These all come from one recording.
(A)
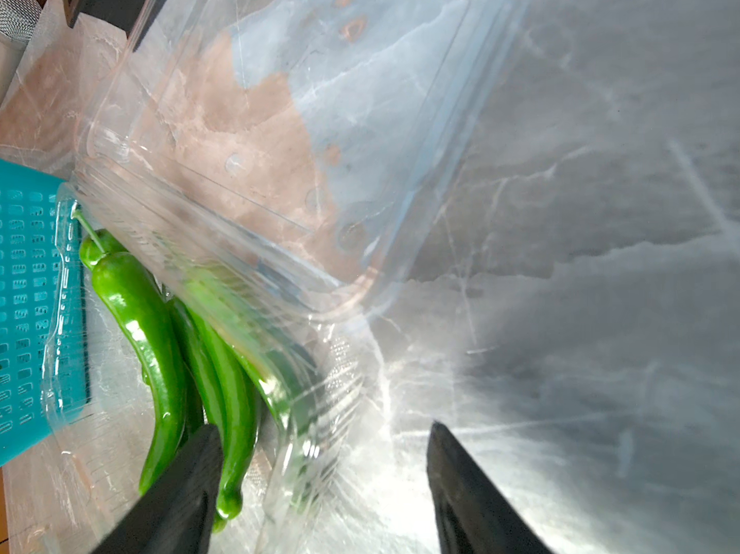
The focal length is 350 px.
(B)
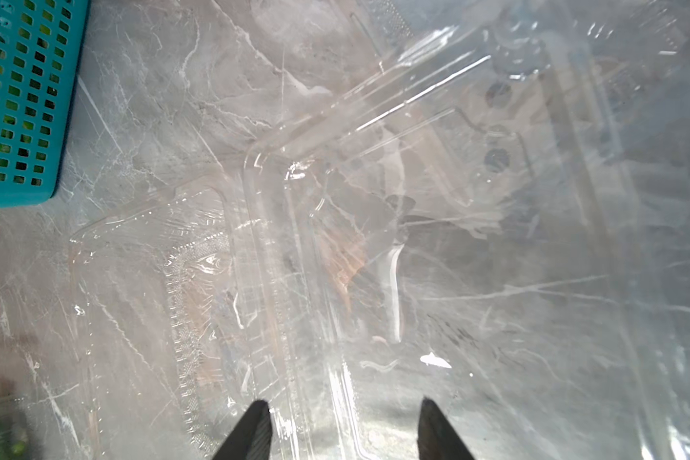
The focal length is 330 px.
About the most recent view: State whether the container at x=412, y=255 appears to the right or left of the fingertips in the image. right
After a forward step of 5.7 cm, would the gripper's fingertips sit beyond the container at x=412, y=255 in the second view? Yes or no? no
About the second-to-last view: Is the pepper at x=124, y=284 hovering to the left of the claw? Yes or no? yes
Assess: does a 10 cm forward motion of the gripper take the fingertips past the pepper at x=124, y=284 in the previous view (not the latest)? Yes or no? yes
